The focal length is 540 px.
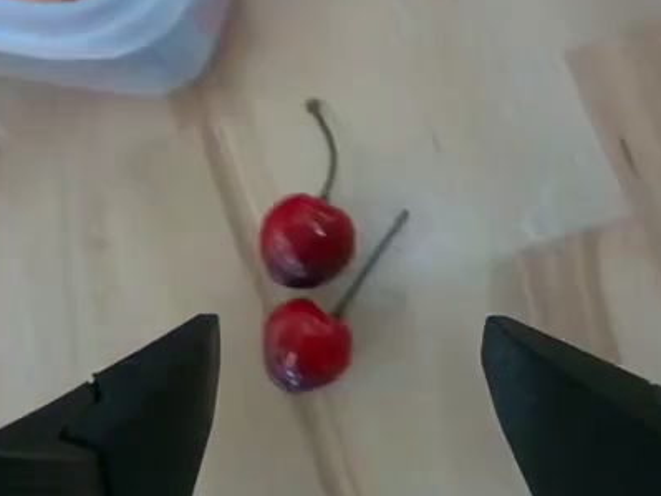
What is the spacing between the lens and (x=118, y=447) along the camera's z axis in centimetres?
6.0

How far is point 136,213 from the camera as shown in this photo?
0.159 m

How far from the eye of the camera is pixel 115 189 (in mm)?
161

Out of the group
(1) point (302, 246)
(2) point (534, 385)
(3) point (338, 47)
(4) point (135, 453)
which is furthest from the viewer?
(3) point (338, 47)

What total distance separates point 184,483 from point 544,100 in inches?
5.54

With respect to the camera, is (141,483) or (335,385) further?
(335,385)

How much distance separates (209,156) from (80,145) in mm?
42

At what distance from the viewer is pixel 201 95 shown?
16.5cm

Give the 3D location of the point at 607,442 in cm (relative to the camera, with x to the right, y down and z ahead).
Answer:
(3.6, 2.5, 7.1)

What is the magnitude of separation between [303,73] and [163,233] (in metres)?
0.065

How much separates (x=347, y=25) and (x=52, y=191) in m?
0.105

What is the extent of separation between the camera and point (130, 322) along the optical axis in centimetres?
15.3

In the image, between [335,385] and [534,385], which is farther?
[335,385]

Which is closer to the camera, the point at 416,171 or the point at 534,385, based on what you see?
the point at 534,385

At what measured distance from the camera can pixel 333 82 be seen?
164 millimetres

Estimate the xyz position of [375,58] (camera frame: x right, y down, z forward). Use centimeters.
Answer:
(1.4, -5.8, 16.5)

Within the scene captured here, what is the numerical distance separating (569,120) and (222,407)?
0.424 feet

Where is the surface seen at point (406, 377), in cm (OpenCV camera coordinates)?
(2.1, 3.5, 14.8)

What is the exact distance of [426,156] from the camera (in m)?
0.159

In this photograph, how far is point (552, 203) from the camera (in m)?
0.155

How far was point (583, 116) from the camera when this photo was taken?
0.522 feet

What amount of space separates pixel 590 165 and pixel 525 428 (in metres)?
0.094

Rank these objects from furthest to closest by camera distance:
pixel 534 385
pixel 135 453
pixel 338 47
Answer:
pixel 338 47 > pixel 534 385 > pixel 135 453
